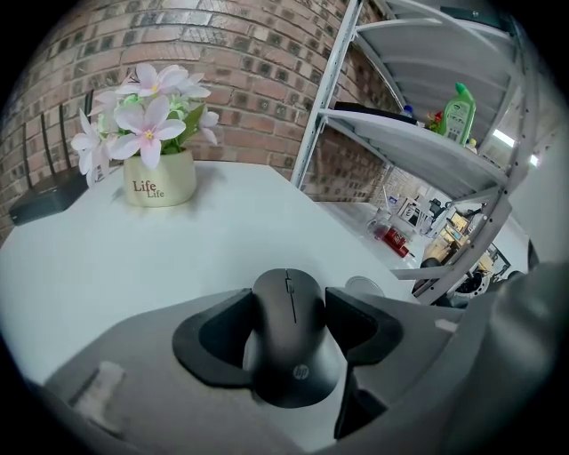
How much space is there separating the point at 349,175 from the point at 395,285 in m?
0.801

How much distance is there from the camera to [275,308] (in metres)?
0.083

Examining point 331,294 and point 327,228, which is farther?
point 327,228

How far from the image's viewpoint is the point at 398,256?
509 millimetres

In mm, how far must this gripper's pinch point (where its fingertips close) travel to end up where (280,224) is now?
117

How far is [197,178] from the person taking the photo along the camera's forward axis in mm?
269

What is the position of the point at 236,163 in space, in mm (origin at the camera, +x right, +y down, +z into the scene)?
(-172, -208, 425)

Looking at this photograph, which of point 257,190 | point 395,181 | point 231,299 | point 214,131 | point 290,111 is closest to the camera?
point 231,299

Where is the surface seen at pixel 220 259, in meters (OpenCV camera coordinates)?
(-0.071, 0.039, 0.133)

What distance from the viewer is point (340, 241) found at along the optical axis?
22.0cm

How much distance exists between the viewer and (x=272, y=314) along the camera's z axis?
79 millimetres

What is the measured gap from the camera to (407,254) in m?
0.540

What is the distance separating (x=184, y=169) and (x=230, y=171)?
7.86 inches

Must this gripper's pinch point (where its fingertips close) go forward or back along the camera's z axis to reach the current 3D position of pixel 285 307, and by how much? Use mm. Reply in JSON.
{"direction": "back", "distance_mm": 27}

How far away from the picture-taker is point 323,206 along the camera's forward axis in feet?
2.433

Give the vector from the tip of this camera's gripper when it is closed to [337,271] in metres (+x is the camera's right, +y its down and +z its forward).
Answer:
(0.058, 0.009, 0.053)

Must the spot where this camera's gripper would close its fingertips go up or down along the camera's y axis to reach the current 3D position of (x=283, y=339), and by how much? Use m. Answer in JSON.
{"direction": "down", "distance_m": 0.017}

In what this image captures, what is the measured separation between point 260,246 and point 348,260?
0.128 m

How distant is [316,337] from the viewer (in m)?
0.072

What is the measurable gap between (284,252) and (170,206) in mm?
192

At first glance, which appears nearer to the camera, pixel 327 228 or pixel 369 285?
pixel 369 285

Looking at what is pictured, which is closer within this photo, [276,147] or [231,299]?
[231,299]

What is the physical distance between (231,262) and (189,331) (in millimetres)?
100

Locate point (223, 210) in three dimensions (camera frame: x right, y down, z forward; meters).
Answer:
(-0.101, -0.022, 0.202)

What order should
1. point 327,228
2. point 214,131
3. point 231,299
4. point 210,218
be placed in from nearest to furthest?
point 231,299 → point 210,218 → point 327,228 → point 214,131

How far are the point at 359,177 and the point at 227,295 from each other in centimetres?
104.2

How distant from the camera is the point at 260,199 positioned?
26.1cm
